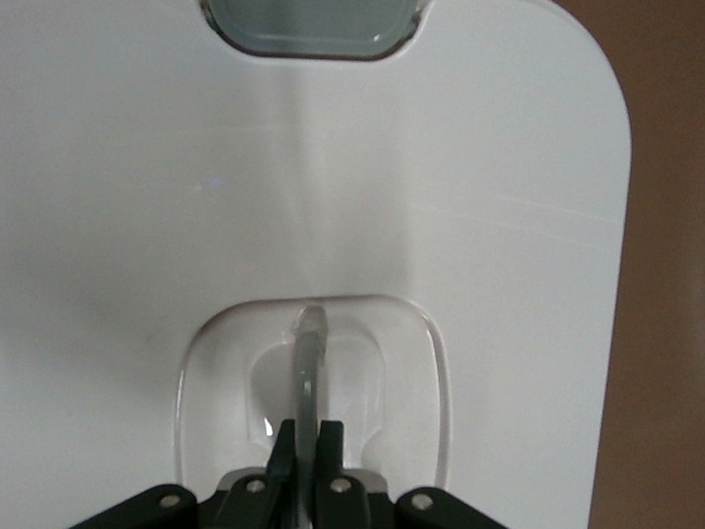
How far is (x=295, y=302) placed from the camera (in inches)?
8.53

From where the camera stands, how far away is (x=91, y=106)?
0.18 meters

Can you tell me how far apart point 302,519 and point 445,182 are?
148mm

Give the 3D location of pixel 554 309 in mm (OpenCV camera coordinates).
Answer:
(97, 22, 237)

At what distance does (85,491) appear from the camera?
201 mm

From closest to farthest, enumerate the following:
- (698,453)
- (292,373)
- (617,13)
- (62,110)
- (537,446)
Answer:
1. (62,110)
2. (292,373)
3. (537,446)
4. (617,13)
5. (698,453)

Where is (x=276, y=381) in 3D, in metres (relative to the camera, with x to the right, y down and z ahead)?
(-0.033, 0.051, 0.212)

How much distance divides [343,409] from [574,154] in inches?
6.16

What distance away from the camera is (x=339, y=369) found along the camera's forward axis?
220 millimetres

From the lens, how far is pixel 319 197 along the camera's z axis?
209 mm

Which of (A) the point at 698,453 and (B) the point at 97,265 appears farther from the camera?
(A) the point at 698,453

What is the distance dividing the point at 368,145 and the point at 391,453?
0.474 ft

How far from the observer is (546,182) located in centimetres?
22.5

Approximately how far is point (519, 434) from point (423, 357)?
2.59 inches

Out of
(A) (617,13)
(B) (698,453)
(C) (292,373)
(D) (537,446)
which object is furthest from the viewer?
(B) (698,453)

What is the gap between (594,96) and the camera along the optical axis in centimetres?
22.1

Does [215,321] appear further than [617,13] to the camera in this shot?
No

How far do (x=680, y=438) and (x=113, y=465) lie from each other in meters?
0.47

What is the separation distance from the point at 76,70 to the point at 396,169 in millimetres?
129

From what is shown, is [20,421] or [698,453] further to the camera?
[698,453]

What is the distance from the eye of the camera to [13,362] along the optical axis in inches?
7.37

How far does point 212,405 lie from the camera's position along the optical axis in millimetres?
211

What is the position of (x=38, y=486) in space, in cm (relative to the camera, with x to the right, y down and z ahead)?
(-13.1, 9.3, 19.6)
